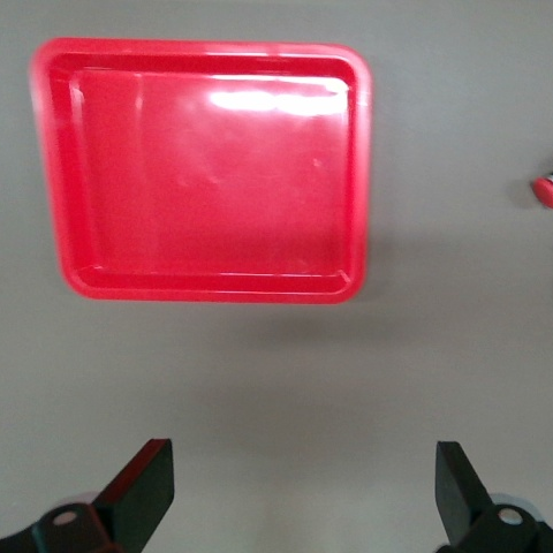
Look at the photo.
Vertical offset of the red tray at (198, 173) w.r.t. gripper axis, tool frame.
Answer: 15.1 cm up.
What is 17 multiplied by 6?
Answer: 17 multiplied by 6 is 102.
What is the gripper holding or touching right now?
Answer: The gripper isn't holding or touching anything.
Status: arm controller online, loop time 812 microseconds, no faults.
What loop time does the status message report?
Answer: The reported loop time is 812 microseconds.
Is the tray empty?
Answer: Yes, it's empty.
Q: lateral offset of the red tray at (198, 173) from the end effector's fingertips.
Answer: 13.7 cm left.
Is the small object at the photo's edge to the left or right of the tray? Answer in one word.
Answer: Right
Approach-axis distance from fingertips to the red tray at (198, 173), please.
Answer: 33.3 cm.
